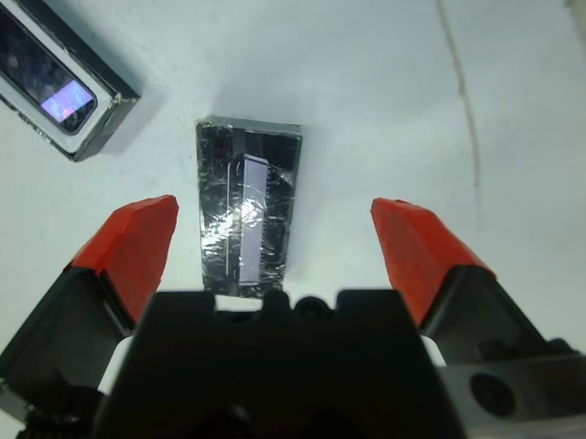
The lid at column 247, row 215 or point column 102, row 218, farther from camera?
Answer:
Point column 102, row 218
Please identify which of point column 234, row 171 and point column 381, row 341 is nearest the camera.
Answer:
Point column 381, row 341
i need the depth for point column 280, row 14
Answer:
About 14 cm
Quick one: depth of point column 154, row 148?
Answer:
About 18 cm
